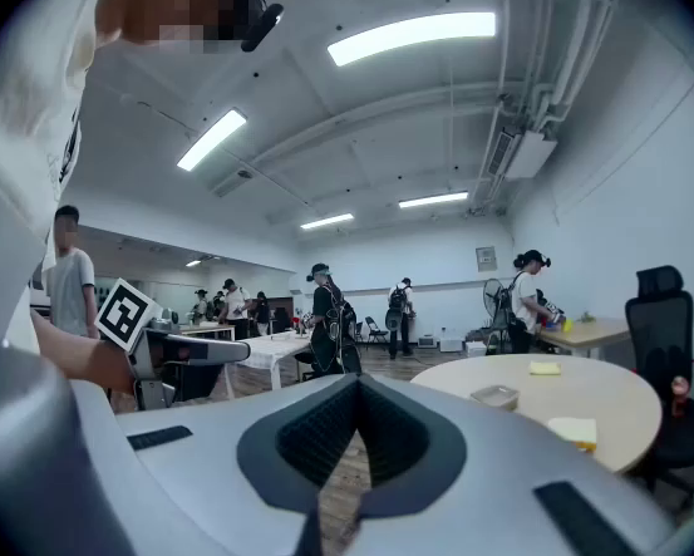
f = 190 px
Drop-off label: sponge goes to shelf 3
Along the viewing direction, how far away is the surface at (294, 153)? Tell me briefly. Looks like 2.49 meters.
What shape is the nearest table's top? The nearest table's top is round.
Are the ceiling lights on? Yes, the ceiling lights are on.
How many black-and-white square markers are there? Just one.
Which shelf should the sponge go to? The sponge should go to shelf 3.
